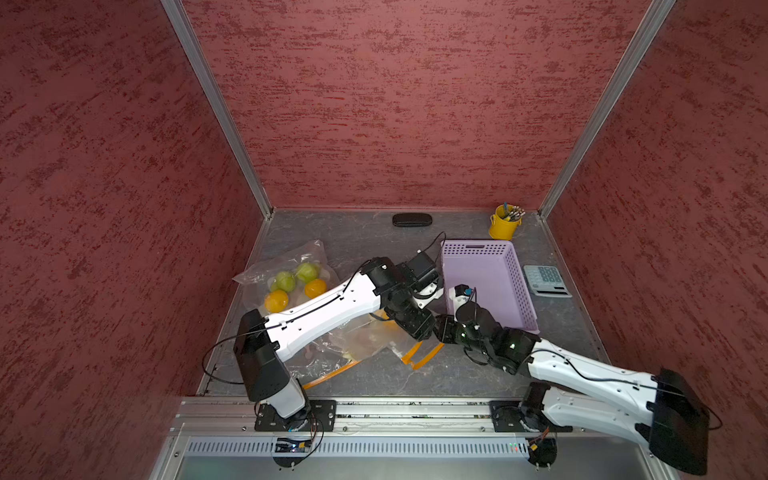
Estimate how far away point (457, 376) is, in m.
0.82
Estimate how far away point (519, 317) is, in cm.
93.0
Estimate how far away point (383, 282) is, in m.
0.50
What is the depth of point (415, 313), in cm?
63.4
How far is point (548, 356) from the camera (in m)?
0.54
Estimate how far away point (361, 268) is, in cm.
51.6
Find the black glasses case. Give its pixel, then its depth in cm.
(400, 219), 118.5 cm
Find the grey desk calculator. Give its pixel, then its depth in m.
(544, 281), 0.998 m
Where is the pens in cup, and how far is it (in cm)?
(511, 213), 99.4 cm
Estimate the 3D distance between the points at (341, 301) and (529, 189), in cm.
99.6
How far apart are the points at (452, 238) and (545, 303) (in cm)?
39.7
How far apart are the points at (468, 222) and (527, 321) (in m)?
0.46
